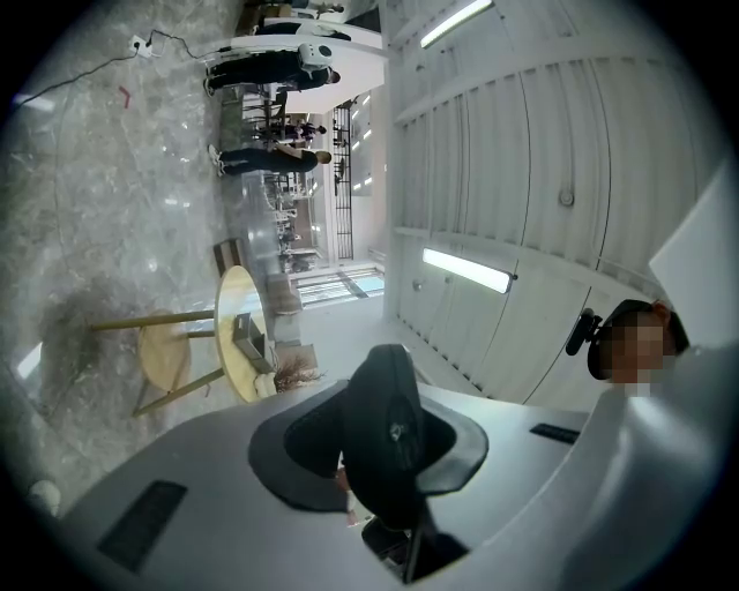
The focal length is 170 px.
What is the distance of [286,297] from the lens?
3520 millimetres

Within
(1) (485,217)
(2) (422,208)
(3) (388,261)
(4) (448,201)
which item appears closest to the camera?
(1) (485,217)

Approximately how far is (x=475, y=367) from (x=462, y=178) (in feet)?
7.899

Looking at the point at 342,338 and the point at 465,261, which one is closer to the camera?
the point at 465,261

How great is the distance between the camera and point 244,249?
2.195 meters

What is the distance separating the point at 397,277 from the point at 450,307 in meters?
1.295

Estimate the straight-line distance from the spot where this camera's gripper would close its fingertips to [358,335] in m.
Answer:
3.366

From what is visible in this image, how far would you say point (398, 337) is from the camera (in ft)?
10.728

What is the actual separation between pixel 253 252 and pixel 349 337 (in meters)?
2.306

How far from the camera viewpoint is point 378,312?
4.075m

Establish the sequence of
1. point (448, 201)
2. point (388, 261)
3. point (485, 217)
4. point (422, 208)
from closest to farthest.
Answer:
1. point (485, 217)
2. point (448, 201)
3. point (422, 208)
4. point (388, 261)

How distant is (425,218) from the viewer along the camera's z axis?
2445mm

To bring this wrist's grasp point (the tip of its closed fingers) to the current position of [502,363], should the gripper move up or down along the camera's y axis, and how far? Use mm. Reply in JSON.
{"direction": "down", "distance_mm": 710}

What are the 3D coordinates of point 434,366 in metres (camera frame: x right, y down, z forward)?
(1.066, 1.100, 2.547)

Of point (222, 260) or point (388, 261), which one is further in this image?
point (388, 261)

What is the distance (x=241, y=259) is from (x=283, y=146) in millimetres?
1586

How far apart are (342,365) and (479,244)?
258.8 centimetres

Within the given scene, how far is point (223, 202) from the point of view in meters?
1.847

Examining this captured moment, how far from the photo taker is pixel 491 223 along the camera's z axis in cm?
154.0

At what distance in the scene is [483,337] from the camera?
1876 mm

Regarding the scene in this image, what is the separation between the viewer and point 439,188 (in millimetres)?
2057

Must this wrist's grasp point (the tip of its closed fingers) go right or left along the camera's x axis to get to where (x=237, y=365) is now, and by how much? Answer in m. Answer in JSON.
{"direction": "left", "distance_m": 0.438}

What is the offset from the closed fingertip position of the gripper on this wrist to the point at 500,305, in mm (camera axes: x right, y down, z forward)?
(1429, 39, 1507)

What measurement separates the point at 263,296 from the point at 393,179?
3102 mm

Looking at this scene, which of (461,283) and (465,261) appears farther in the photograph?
(461,283)

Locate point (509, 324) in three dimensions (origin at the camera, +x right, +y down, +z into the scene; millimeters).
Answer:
(1504, 297, 1534)

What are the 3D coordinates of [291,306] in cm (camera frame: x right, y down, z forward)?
(-164.9, 21.3, 365.2)
